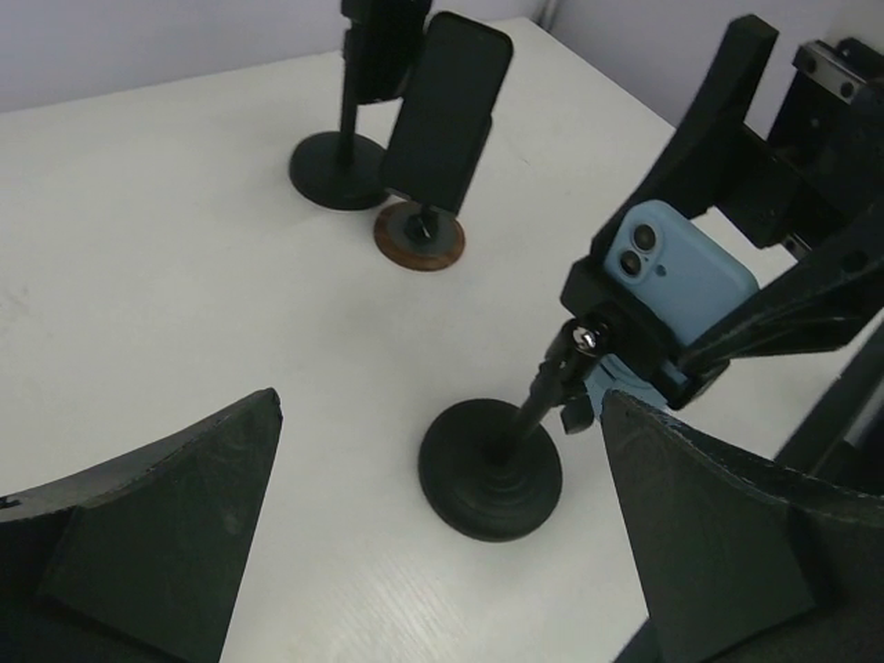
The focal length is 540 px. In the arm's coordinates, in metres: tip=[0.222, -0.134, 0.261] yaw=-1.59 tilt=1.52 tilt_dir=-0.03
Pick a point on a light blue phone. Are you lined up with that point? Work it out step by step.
Light blue phone: at (660, 256)
Going straight down, the gripper lands at: (346, 595)
Error right in the picture: about 0.117 m
Error up in the picture: about 0.112 m
Picture right, in the arm's axes = (cos(yaw), sin(yaw)) = (cos(-1.59), sin(-1.59)) = (-0.019, -1.000)
Picture up, in the arm's axes = (-sin(yaw), cos(yaw)) = (1.000, -0.019)
Move = error right * picture right + error up * picture up = 0.117 * (-0.019, -1.000) + 0.112 * (1.000, -0.019) = (0.110, -0.119) m
Goal = tip + move = (0.222, -0.134) + (0.110, -0.119) = (0.332, -0.253) m
Length of the move = sqrt(0.110^2 + (-0.119)^2) = 0.162 m
Lined up (within 0.02 m)? 0.162 >= 0.02, so no
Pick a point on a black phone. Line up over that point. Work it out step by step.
Black phone: at (444, 125)
Going straight down, the gripper lands at: (346, 595)
Error right in the picture: about 0.032 m
Error up in the picture: about 0.343 m
Picture right, in the arm's axes = (cos(yaw), sin(yaw)) = (cos(-1.59), sin(-1.59)) = (-0.019, -1.000)
Picture up, in the arm's axes = (-sin(yaw), cos(yaw)) = (1.000, -0.019)
Move = error right * picture right + error up * picture up = 0.032 * (-0.019, -1.000) + 0.343 * (1.000, -0.019) = (0.342, -0.039) m
Goal = tip + move = (0.222, -0.134) + (0.342, -0.039) = (0.564, -0.173) m
Length of the move = sqrt(0.342^2 + (-0.039)^2) = 0.344 m
Lined up before moving (within 0.02 m)? 0.344 >= 0.02, so no
